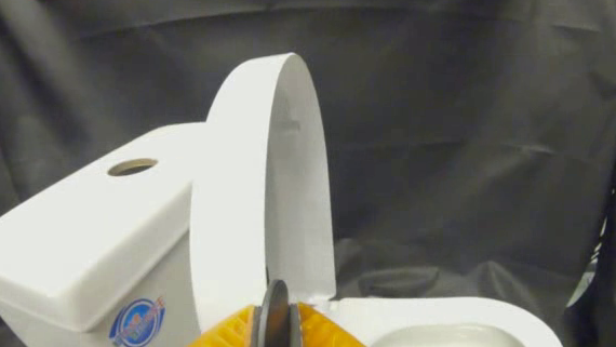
Query: How far away does the spot at pixel column 534, row 104 sit from the point where this was shot? Tell me briefly.
Result: Maybe 64.2 centimetres.
Query: How far away does the spot at pixel column 547, row 125 sit from the point where this was shot? Tell me briefly.
Result: Maybe 65.3 centimetres.
Query: How far away does the spot at pixel column 556, row 144 sit from the point where this was shot? Tell me briefly.
Result: Maybe 66.4 centimetres.
Query: How far away does the spot at pixel column 518, row 63 sit from the point where this was shot? Tell me briefly.
Result: Maybe 61.7 centimetres.
Query: How far away does the spot at pixel column 554, row 189 sit from the point where this was shot? Tell me briefly.
Result: Maybe 69.0 centimetres.
Query: How far away does the spot at pixel column 557, row 124 sit from the point where this was shot? Tell me briefly.
Result: Maybe 65.3 centimetres.
Query: What's the camera depth reading for the spot at pixel column 533, row 109? Tell me briefly.
Result: Maybe 64.6 centimetres.
